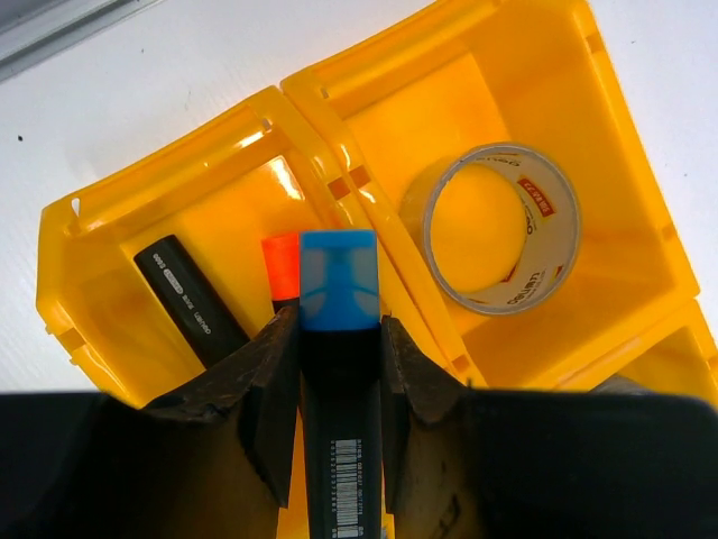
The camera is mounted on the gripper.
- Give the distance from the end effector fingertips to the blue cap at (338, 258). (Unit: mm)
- about 25 millimeters
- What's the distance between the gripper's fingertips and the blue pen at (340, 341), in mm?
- about 14 millimeters
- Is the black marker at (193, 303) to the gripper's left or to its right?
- left
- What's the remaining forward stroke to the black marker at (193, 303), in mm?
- about 48 millimeters
